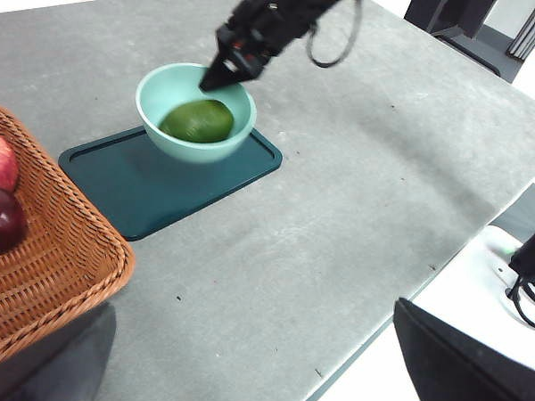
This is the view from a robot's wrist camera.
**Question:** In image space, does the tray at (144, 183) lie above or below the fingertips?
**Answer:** above

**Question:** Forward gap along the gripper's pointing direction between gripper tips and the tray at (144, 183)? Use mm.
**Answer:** 384 millimeters

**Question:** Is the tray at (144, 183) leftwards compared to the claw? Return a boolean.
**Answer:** true

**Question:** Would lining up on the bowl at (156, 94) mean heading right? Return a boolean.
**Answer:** false

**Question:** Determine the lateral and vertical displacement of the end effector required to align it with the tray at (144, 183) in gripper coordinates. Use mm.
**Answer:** left 142 millimeters, then down 70 millimeters

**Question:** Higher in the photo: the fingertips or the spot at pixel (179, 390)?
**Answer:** the fingertips

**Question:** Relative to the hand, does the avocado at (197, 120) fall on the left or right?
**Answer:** left

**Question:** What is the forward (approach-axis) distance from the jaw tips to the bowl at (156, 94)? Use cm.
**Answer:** 41.0 centimeters

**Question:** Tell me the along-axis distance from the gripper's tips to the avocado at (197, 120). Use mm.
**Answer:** 404 millimeters

